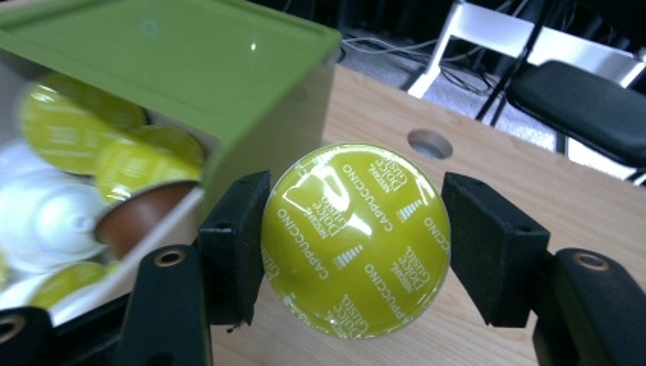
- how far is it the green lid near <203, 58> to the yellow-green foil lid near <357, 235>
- Roughly 5.0 inches
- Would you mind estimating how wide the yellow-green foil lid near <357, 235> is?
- Roughly 1.7 inches
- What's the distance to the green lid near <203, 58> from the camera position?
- Roughly 6.3 inches
